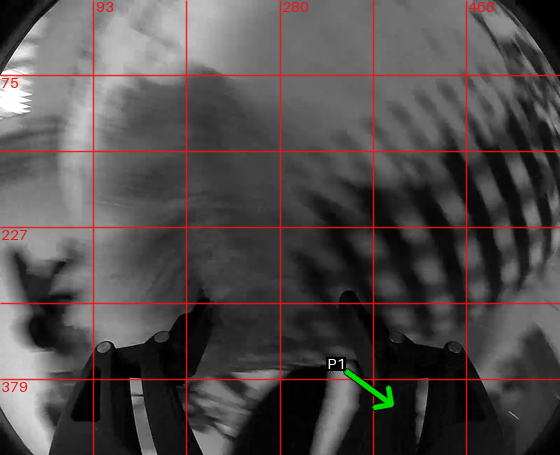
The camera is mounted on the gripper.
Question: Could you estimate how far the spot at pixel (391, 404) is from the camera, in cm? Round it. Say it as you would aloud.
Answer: four centimetres

